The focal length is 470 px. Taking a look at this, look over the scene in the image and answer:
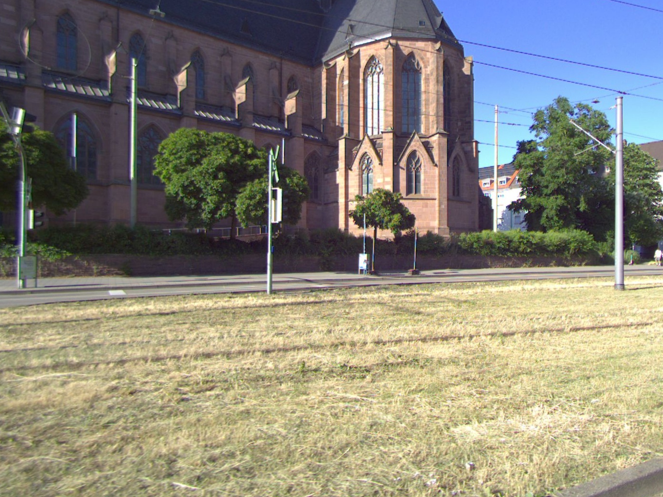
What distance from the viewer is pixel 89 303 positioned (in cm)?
1332

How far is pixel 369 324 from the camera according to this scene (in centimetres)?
874

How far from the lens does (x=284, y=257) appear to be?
30.5 meters

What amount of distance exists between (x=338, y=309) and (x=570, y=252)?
1502 inches

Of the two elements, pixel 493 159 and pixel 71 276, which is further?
pixel 493 159

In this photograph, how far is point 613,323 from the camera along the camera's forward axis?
27.2ft

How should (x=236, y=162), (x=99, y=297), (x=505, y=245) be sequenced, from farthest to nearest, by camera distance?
(x=505, y=245) > (x=236, y=162) > (x=99, y=297)

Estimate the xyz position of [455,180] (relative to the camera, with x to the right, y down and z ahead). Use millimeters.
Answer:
(11990, -6247, 44323)

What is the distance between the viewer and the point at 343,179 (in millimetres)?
44751

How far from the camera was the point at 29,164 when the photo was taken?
23.1 meters

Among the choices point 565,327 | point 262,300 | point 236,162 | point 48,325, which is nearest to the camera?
point 565,327

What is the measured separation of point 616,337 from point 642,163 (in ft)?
226

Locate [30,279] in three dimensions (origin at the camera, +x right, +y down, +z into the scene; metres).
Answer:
(-13.18, 1.30, 22.57)

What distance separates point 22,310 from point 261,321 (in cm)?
642

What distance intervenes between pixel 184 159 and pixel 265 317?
1937 centimetres

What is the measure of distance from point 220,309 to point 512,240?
3284 centimetres

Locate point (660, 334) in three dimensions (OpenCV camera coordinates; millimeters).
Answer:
(5298, 1337, 7066)

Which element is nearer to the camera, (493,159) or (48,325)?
(48,325)

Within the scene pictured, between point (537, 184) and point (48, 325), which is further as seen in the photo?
point (537, 184)

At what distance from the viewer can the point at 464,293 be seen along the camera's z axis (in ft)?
46.2

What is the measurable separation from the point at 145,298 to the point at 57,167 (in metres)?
14.3

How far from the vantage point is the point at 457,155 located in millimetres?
44057

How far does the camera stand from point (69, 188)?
25.2 meters
